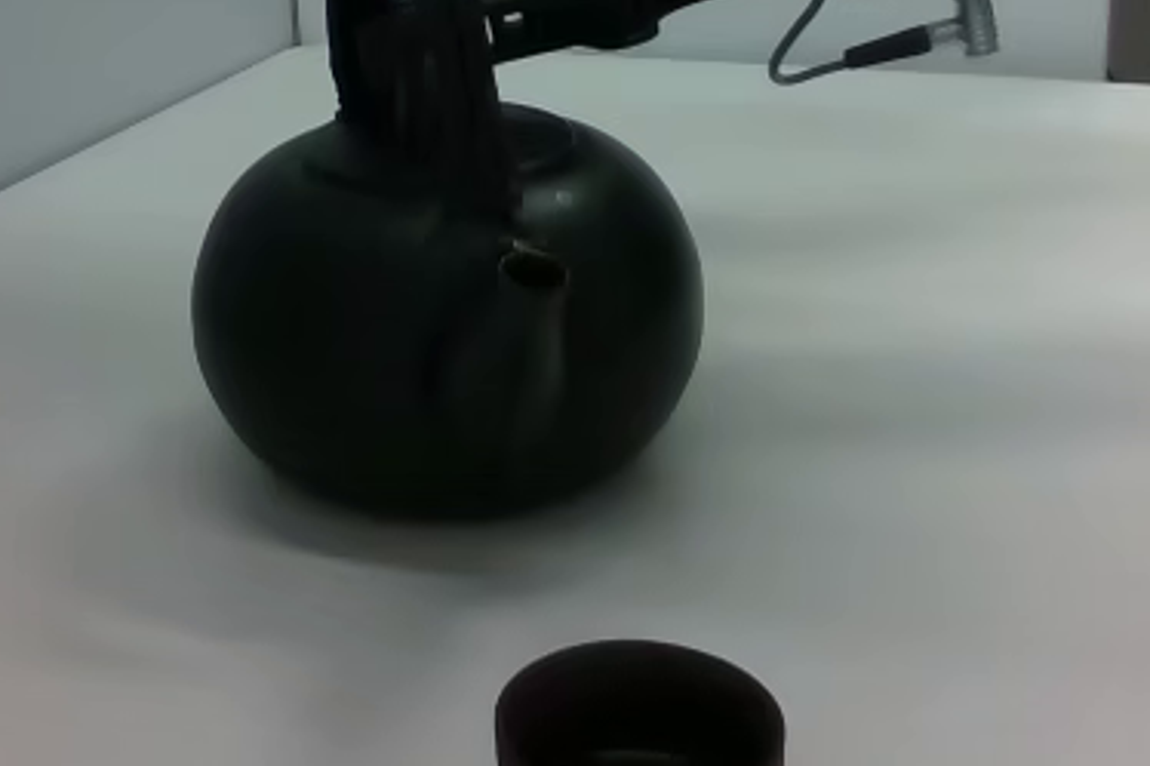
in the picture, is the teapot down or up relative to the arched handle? down
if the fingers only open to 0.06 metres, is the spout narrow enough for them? yep
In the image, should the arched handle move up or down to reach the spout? down
